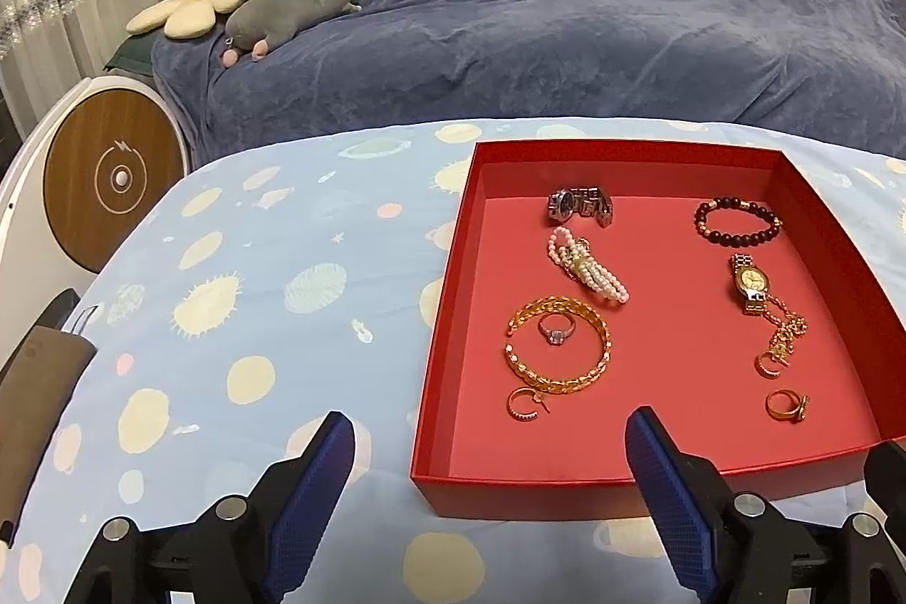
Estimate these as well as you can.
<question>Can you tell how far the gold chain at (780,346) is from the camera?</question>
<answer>Approximately 21.5 centimetres</answer>
